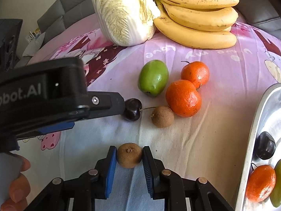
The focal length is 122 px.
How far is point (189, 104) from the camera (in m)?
0.104
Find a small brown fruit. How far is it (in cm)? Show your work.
Position in the image: (129, 155)
Opposite edges: (129, 142), (129, 168)
Apparent size = 168 - 142 = 26 px
Actual size ~ 2.5 cm
Depth = focal length * actual size / apparent size = 122 * 2.5 / 26 = 11.7 cm
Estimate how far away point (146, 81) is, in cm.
13.2
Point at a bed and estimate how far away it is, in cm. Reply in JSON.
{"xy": [194, 135], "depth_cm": 11.1}
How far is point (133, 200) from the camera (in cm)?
10.3
